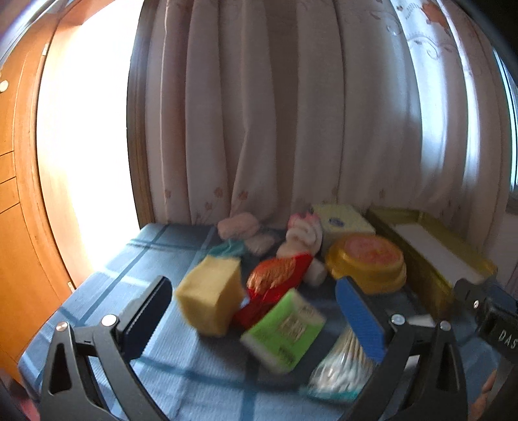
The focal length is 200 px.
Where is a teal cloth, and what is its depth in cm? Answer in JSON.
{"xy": [232, 247], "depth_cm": 28.7}
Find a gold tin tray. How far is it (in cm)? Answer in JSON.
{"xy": [380, 220], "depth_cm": 31.9}
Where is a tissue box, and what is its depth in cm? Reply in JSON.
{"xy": [339, 220], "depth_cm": 31.0}
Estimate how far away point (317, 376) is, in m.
0.113
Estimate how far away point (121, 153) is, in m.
0.414
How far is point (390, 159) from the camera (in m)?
0.321
